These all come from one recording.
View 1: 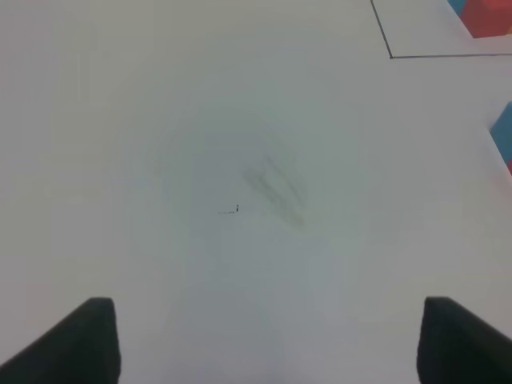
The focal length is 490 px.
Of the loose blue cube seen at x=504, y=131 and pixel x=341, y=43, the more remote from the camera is pixel x=341, y=43.
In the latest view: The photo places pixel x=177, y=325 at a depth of 34 centimeters.
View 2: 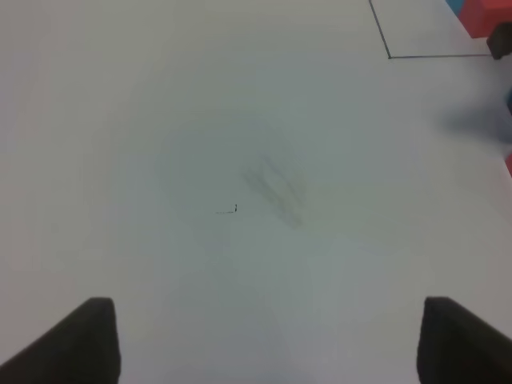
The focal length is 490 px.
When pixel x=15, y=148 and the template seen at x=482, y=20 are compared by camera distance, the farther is the template seen at x=482, y=20.
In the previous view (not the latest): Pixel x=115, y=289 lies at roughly 36 centimeters from the camera.
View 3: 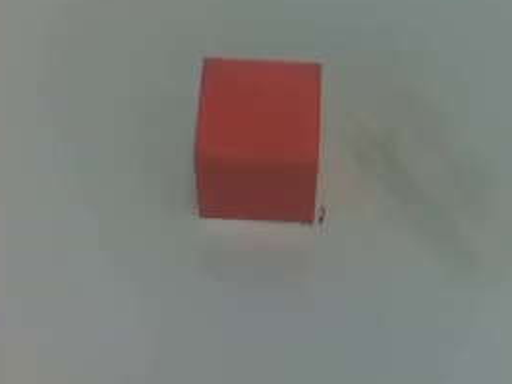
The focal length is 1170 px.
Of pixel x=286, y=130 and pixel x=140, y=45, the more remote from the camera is pixel x=140, y=45.
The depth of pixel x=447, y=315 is 38 centimeters.
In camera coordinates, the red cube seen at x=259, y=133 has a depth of 36 centimeters.
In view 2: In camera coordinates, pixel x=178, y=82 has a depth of 48 centimeters.
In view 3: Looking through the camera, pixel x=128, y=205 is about 40 centimeters away.
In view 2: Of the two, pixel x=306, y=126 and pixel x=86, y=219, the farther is pixel x=306, y=126.
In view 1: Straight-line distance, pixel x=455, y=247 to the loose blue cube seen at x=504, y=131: 12 centimeters.
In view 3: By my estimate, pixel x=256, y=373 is 37 centimeters from the camera.
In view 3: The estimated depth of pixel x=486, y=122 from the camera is 42 centimeters.
